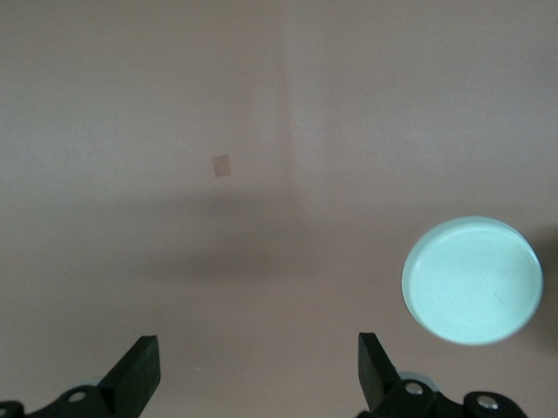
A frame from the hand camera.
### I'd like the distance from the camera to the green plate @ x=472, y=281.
43.2 centimeters

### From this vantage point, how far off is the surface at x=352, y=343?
49.3 centimeters

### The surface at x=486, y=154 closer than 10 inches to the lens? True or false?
false

